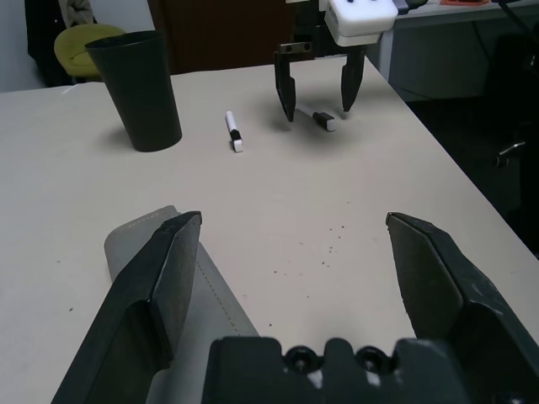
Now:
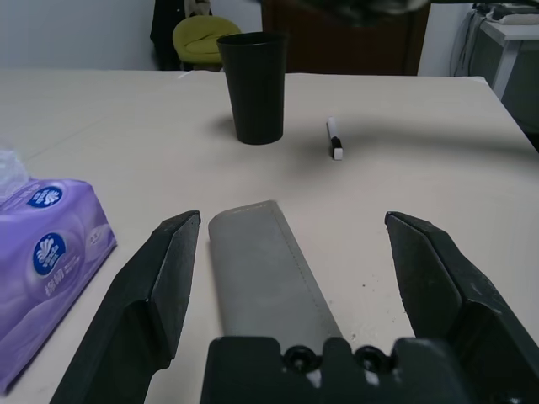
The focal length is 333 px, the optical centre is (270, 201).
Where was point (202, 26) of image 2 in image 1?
[87, 36]
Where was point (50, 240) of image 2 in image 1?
out of view
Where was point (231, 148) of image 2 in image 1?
[127, 159]
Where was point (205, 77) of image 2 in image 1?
[94, 89]
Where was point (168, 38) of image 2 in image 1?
[50, 52]
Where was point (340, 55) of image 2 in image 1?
[240, 52]
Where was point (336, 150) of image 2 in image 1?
[236, 142]
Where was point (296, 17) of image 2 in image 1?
[189, 18]
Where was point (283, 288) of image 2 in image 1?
hidden
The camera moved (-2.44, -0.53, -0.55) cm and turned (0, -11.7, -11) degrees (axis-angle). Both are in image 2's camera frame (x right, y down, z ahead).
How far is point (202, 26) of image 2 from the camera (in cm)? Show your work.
Same point in image 1: (87, 36)
Lens distortion: small
Without the rotation = (87, 36) rotated by (0, 11.7, 11) degrees = (198, 25)
Disparity in x = 198 - 202 = -4 px, too small to triangulate
Depth by eye: about 174.0 cm
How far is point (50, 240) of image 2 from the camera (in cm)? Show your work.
Same point in image 1: out of view, so can't triangulate
Depth by eye: about 19.9 cm
